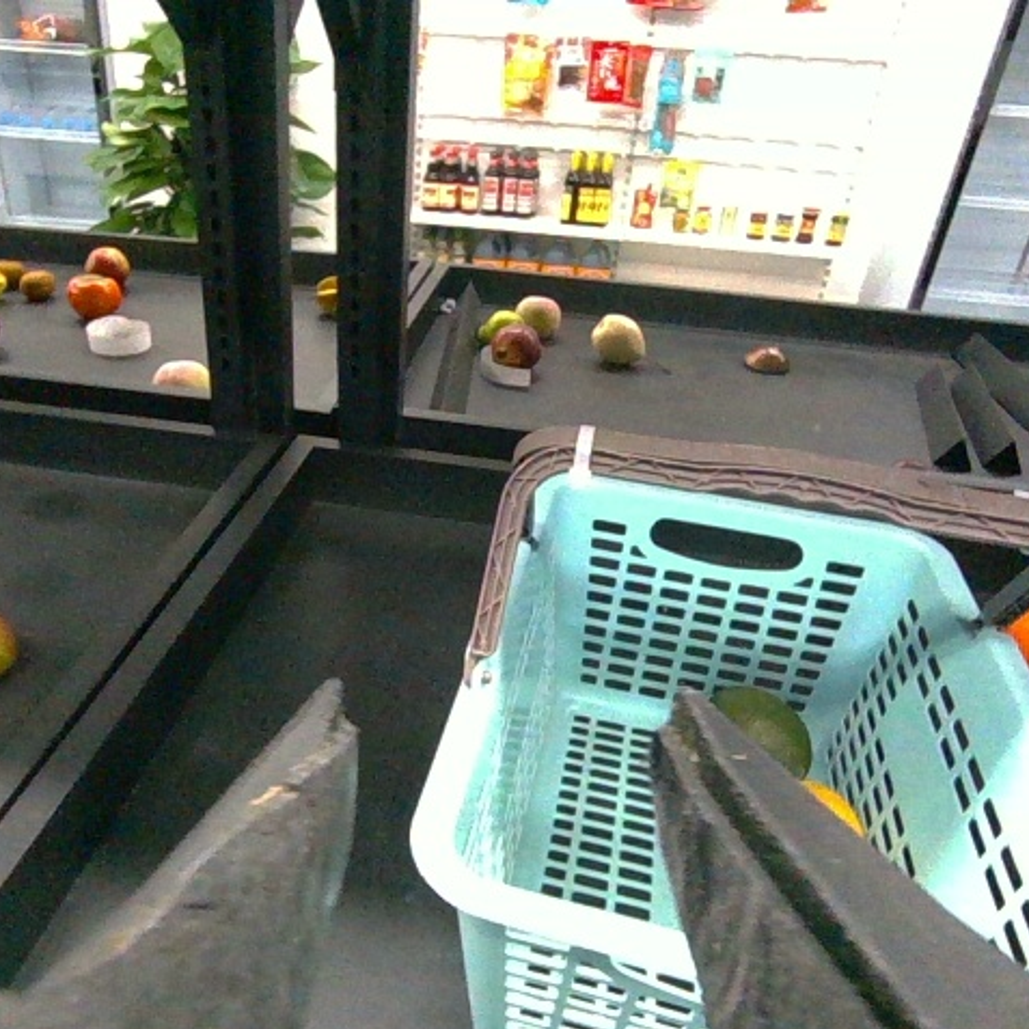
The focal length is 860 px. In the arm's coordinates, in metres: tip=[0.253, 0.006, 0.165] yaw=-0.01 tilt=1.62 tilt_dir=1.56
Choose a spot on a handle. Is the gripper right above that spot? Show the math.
Handle: pixel (913, 501)
Where the gripper would land: below the picture
Gap right in the picture ≈ 0.218 m
Gap up in the picture ≈ 0.279 m
Picture right, in the arm's axes = (cos(yaw), sin(yaw)) = (cos(-0.01), sin(-0.01)) = (1.000, -0.010)
Picture up, in the arm's axes = (-sin(yaw), cos(yaw)) = (0.010, 1.000)
Move = gap right × picture right + gap up × picture up = 0.218 × (1.000, -0.010) + 0.279 × (0.010, 1.000) = (0.221, 0.277) m
Goal = tip + move = (0.253, 0.006) + (0.221, 0.277) = (0.474, 0.283) m
Distance to move = √(0.221² + 0.277²) = 0.354 m
Lined up (within 0.02 m)? 0.354 ≥ 0.02, so no
